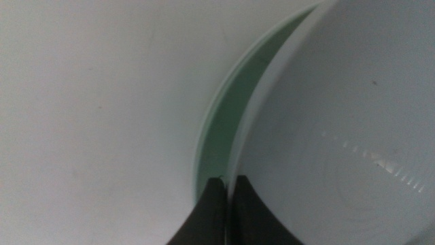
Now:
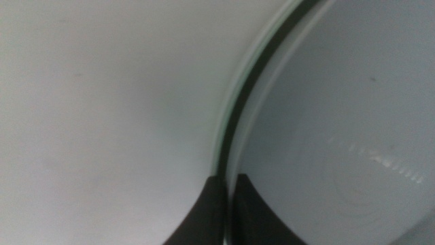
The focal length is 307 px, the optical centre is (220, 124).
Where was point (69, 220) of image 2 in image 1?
[90, 222]
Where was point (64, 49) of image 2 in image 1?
[98, 91]
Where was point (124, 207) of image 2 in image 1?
[134, 214]
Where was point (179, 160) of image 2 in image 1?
[179, 176]
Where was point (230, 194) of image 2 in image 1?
on the gripper
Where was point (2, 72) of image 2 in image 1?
[52, 107]
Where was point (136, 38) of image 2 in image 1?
[150, 83]
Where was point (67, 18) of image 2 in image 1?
[102, 69]
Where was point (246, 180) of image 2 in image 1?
on the gripper
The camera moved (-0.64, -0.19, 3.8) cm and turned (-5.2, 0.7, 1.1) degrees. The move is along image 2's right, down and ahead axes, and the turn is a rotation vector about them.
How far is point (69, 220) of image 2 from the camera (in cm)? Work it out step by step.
In image 1: (90, 222)
Lens distortion: small
Without the rotation = (90, 222) rotated by (5.2, -0.7, -1.1) degrees = (90, 195)
Shift in y = 195 - 220 = -25 px
Pixels from centre = 195 - 124 = 71 px
Depth = (focal length × move down - pixels from centre × move ahead) / shift = (307 × (-0.19) - 71 × 3.8) / (-25) = (-58.33 - 269.8) / (-25) = -328.13 / (-25) = 13.1 cm
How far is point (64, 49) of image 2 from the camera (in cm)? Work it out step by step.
In image 1: (98, 91)
Lens distortion: small
Without the rotation = (98, 91) rotated by (5.2, -0.7, -1.1) degrees = (91, 65)
Shift in x = 91 - 64 = 27 px
Pixels from centre = 91 - 220 = -129 px
Depth = (focal length × move right - pixels from centre × move ahead) / shift = (307 × (-0.64) - (-129) × 3.8) / 27 = (-196.48 - (-490.2)) / 27 = 293.72 / 27 = 10.9 cm
